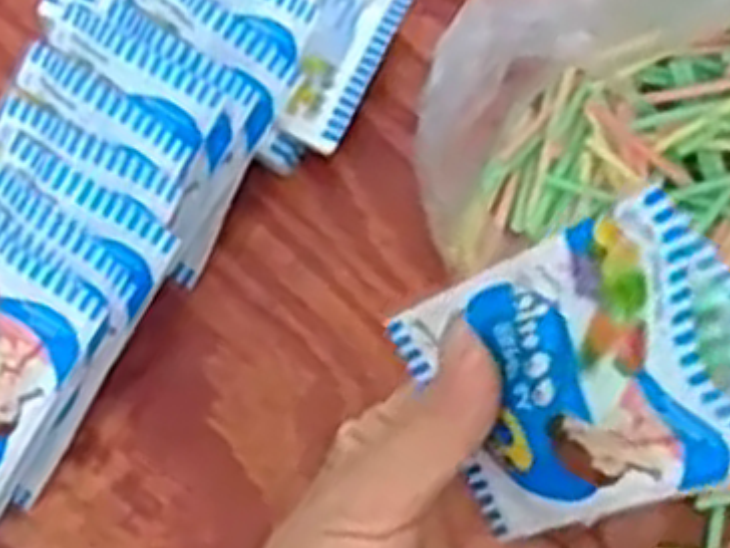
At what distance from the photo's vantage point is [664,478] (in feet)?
1.049

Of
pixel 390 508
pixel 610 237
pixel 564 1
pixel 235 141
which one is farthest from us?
pixel 235 141

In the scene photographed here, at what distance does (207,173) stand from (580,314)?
0.176 metres

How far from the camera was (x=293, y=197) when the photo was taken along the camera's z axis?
49.4cm

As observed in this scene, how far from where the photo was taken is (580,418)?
1.059 feet

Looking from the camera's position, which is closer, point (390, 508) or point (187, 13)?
point (390, 508)

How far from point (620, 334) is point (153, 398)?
0.680 feet

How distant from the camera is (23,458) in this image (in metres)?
0.439

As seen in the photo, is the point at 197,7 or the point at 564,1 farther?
the point at 197,7

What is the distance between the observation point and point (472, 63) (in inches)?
16.51

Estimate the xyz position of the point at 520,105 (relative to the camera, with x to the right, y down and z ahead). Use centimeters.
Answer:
(5.4, -5.9, 50.5)

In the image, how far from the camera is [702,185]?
49.5cm

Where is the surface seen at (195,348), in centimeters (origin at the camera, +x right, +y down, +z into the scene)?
(-5.7, 2.5, 47.7)

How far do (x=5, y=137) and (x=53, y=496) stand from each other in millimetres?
117

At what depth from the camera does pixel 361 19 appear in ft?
1.617

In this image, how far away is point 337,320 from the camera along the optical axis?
48.1cm

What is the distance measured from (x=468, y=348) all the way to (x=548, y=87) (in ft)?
0.610

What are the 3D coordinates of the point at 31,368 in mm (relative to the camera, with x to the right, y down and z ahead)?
(-102, 29, 427)

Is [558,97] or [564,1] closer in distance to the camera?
[564,1]

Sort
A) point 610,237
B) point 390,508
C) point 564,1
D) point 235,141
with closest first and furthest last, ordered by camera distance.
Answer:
point 610,237 → point 390,508 → point 564,1 → point 235,141

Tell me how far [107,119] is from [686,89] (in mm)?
200

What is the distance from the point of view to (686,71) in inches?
19.80

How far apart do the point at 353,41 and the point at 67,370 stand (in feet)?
0.503
